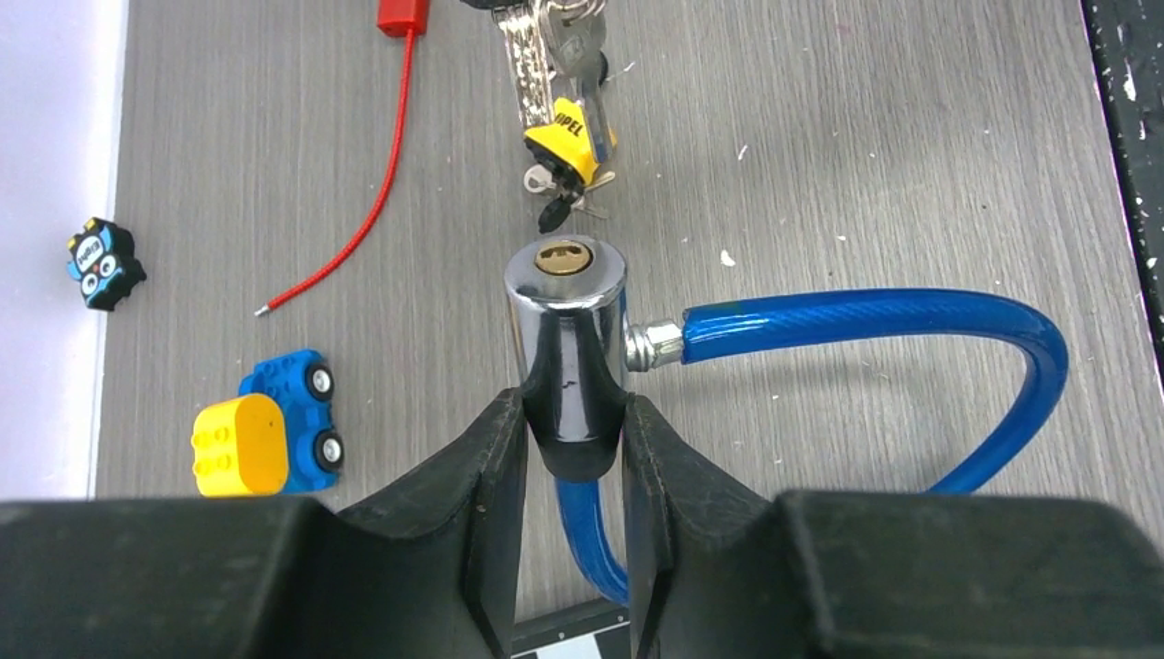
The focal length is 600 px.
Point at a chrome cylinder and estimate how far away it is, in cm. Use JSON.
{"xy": [567, 271], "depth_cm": 11.7}
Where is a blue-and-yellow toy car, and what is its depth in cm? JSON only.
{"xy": [268, 445], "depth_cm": 36.2}
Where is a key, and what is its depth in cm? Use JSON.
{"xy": [575, 47], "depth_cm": 12.1}
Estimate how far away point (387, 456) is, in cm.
39.6
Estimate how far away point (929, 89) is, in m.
0.324
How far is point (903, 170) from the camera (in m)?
0.322
